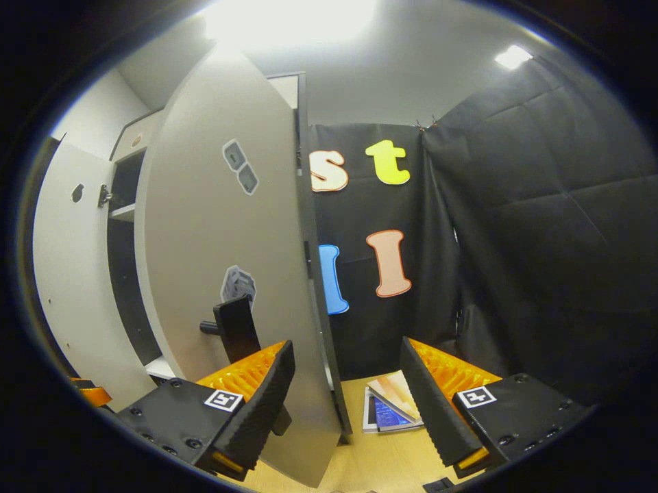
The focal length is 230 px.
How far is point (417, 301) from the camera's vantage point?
2.917 feet

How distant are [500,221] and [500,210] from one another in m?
0.046

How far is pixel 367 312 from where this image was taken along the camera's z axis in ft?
2.664

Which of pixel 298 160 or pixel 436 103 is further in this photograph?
pixel 436 103

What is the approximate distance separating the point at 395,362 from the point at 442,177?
101.9 centimetres

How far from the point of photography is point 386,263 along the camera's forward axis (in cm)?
86.5

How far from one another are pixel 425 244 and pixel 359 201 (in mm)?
379

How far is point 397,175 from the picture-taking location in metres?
0.963

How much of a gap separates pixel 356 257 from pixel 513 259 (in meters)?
0.604

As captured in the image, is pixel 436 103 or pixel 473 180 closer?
pixel 473 180

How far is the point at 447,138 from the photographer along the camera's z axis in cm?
81.6

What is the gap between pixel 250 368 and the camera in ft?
0.322

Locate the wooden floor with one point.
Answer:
[378, 465]

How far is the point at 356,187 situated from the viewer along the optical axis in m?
0.903

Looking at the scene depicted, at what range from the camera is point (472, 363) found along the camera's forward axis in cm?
66.5

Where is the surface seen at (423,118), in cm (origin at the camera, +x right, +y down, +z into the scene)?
(55.4, -89.5, 102.1)

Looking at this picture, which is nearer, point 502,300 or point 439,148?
point 502,300

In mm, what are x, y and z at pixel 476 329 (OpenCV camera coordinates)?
(640, 410, 727)
